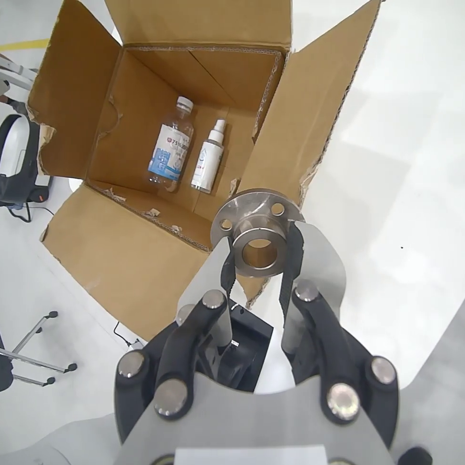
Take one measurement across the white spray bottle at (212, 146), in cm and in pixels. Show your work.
True size: about 14.0 cm
Endpoints: (200, 190), (221, 118)
Size in the image = sqrt((221 - 200)^2 + (190 - 118)^2) = 75 px
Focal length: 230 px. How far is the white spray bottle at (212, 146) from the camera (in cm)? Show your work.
Depth = focal length * true size / size in the image = 230 * 14.0 / 75 = 42.9 cm
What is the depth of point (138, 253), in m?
0.292
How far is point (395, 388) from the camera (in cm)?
6.3
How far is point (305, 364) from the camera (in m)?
0.075
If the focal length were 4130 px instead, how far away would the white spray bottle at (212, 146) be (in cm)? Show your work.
Depth = focal length * true size / size in the image = 4130 * 14.0 / 75 = 770.9 cm
